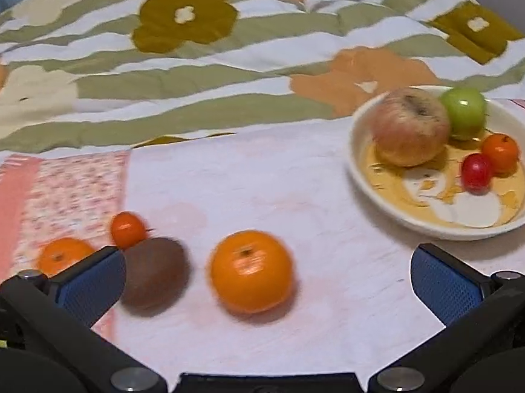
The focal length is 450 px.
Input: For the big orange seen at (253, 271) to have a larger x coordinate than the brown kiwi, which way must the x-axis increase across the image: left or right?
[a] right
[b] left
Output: [a]
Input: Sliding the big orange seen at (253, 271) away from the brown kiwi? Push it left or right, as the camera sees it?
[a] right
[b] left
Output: [a]
